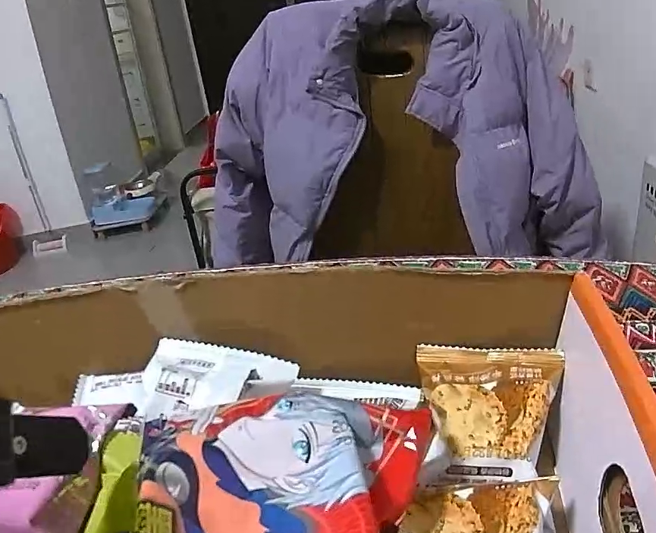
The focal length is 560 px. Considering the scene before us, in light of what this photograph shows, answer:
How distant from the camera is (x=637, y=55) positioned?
109.9cm

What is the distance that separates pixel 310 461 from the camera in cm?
13.2

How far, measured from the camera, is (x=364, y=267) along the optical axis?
0.763ft

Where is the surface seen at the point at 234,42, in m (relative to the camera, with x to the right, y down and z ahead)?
(-0.673, -1.815, 4.203)

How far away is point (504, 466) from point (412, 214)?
803 mm

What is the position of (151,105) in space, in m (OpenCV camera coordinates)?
(-1.133, -1.134, 3.579)

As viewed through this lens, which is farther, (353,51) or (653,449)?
(353,51)

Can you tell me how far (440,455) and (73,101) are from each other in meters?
2.75

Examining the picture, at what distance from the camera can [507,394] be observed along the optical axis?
0.21 metres

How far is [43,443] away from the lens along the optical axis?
130 mm

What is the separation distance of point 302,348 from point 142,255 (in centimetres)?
219.8

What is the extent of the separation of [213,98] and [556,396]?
4550 mm

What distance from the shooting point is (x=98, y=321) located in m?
0.25

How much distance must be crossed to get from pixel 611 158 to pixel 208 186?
3.336 feet

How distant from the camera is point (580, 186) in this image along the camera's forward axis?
882mm

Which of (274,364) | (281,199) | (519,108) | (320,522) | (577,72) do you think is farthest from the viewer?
(577,72)

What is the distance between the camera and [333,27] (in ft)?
2.87

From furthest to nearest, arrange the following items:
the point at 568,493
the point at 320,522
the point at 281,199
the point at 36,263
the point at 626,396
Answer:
the point at 36,263
the point at 281,199
the point at 568,493
the point at 626,396
the point at 320,522

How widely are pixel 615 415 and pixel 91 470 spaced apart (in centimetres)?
18.3

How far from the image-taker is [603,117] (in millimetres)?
1353

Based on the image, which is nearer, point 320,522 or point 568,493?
point 320,522

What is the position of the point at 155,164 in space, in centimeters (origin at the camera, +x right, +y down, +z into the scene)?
(-107.0, -68.9, 346.5)

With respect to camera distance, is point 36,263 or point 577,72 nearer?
point 577,72
